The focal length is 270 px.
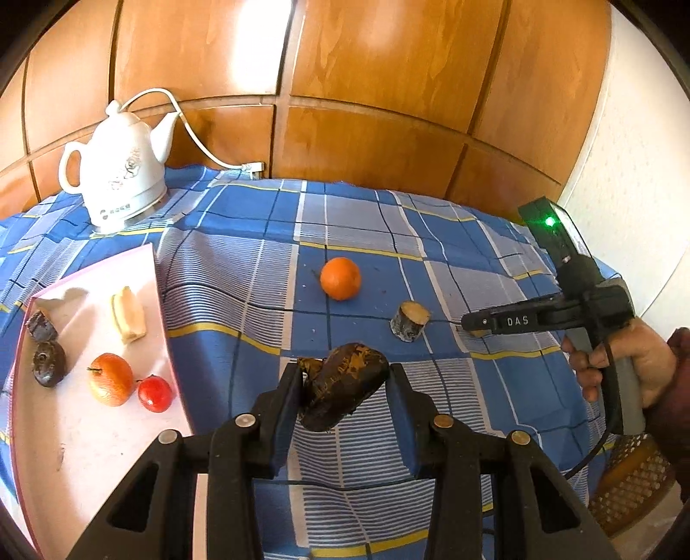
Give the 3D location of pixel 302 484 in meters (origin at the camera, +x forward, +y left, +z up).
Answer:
(0.128, 0.024, -0.109)

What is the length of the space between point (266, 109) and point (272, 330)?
0.41m

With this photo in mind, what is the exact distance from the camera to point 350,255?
324 millimetres

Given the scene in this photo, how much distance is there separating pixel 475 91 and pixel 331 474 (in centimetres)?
64.1

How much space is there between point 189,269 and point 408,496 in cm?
26.9

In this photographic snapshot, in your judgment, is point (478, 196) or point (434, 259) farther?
point (478, 196)

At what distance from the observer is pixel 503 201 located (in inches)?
21.93

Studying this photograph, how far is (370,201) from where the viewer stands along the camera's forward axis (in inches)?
17.49

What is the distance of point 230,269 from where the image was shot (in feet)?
0.86

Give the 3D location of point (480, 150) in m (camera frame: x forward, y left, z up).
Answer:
(0.460, -0.305, 0.334)

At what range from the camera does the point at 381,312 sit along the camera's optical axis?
0.876 ft

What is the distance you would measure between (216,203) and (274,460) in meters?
0.38

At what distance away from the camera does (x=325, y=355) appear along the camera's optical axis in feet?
0.71

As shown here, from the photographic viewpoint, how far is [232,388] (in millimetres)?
158

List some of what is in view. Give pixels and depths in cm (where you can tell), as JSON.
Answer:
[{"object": "cut banana stub", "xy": [410, 321], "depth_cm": 23.3}, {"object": "blue checked tablecloth", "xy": [431, 241], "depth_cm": 38.4}, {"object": "orange fruit", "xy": [110, 379]}, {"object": "woven seat", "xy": [630, 483]}, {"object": "white electric kettle", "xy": [119, 172]}, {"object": "small red fruit", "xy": [155, 393], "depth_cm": 13.7}]

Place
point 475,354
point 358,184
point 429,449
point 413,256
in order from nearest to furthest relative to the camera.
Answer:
point 429,449 → point 475,354 → point 413,256 → point 358,184

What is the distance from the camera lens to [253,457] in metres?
0.06

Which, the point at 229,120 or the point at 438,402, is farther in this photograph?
the point at 229,120
